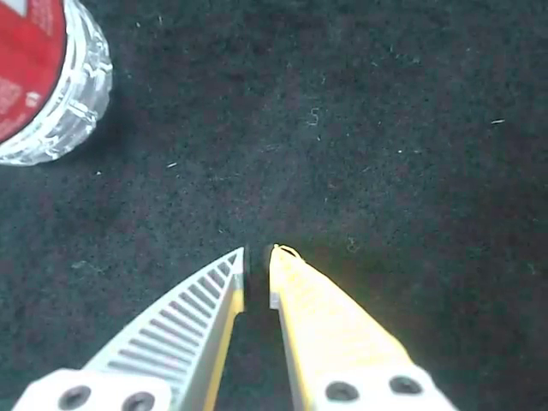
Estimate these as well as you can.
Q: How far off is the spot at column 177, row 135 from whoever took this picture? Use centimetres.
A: The spot at column 177, row 135 sits about 13.6 centimetres away.
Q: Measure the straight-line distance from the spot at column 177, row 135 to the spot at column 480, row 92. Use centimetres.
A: Close to 10.5 centimetres.
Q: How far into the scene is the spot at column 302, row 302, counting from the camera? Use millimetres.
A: I'd estimate 102 millimetres.
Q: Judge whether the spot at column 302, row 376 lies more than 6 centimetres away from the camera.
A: yes
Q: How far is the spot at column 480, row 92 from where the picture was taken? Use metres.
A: 0.134 metres.
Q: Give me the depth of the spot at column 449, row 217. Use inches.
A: Roughly 5.3 inches from the viewpoint.
